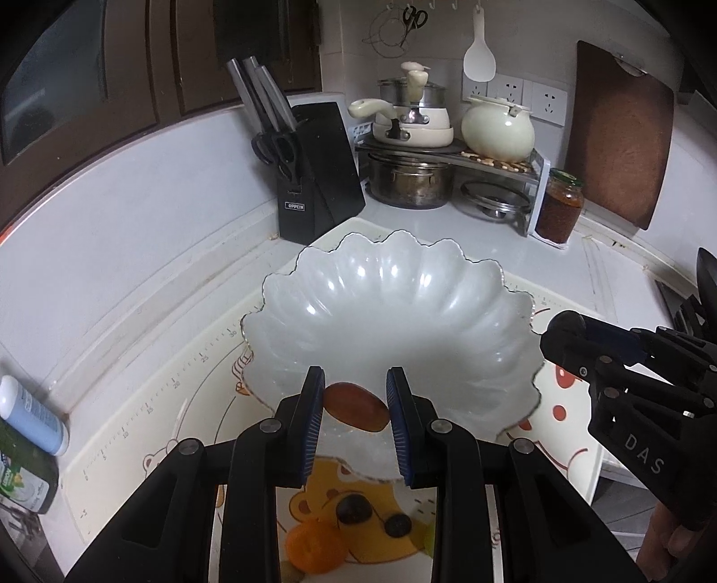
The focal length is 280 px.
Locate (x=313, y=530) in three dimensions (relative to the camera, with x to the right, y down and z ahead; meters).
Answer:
(-0.029, 0.158, 0.144)

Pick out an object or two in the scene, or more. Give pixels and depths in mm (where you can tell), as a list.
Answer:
- black knife block [314, 166]: 368 mm
- sauce jar [559, 209]: 406 mm
- wooden board [621, 130]
- reddish-brown date [356, 407]: 110 mm
- white scalloped bowl [390, 310]: 328 mm
- rack [412, 148]: 474 mm

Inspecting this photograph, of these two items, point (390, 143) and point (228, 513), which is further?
point (390, 143)

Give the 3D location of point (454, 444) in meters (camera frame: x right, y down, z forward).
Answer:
(0.027, 0.038, 0.065)

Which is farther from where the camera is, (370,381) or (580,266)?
(580,266)

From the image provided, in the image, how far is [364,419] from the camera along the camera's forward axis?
11.1 centimetres

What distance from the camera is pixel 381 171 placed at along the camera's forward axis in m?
0.529

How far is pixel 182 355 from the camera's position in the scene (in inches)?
11.68

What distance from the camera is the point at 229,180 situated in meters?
0.381

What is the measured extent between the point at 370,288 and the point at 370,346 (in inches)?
3.15

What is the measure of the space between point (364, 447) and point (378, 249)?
0.234 meters

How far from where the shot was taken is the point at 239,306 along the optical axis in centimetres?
35.8

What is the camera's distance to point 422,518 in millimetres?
170

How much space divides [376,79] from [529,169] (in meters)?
0.421

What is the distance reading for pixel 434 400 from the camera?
24.3 cm

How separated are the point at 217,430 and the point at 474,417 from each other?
0.246 m

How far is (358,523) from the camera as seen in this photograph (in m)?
0.170

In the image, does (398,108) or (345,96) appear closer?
(398,108)
